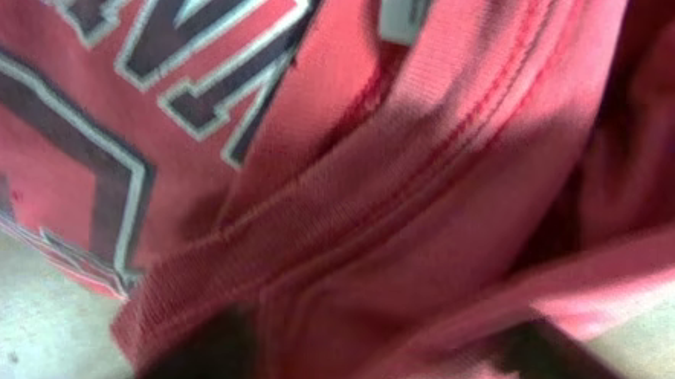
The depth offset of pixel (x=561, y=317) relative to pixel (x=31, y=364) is -141 millimeters.
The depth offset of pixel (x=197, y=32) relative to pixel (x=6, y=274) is -105 millimeters.
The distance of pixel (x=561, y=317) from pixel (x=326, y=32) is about 71 millimeters.
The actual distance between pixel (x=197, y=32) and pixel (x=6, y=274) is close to 160 millimeters.
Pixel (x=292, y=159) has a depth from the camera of 106 millimeters.
